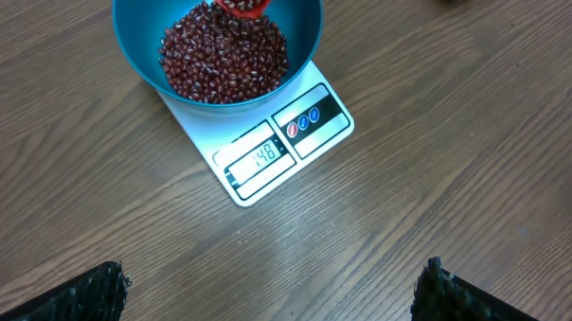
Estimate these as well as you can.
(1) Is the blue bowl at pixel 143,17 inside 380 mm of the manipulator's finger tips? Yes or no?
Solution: yes
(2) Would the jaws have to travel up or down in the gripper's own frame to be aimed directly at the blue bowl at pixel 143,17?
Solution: up
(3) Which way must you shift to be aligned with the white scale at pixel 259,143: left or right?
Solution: left
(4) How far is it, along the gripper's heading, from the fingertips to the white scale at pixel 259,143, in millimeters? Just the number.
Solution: 223
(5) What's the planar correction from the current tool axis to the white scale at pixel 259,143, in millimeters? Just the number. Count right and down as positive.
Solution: [-17, 40]
